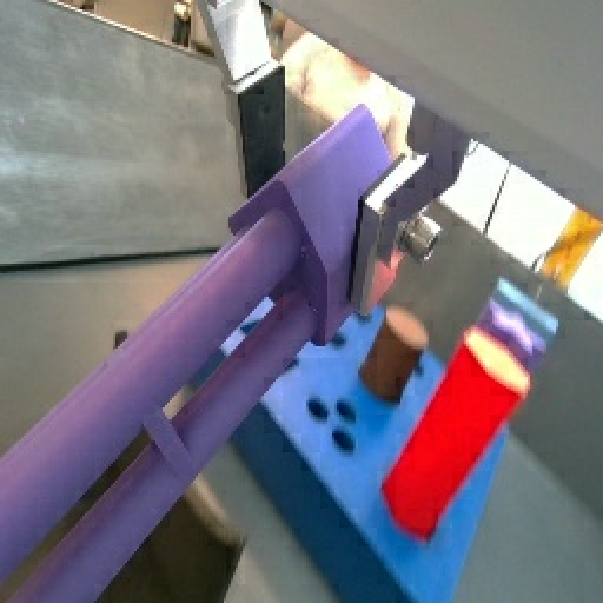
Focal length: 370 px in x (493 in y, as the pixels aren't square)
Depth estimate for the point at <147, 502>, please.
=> Close to 10.5 centimetres.
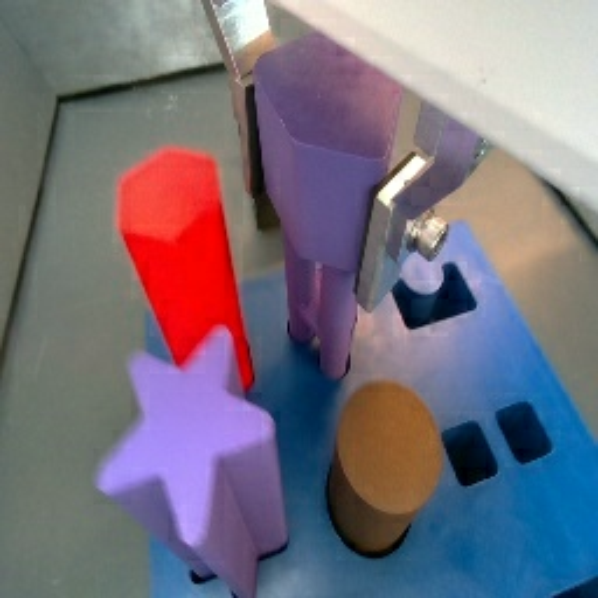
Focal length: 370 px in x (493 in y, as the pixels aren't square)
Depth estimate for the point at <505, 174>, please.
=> Close to 36.5 centimetres.
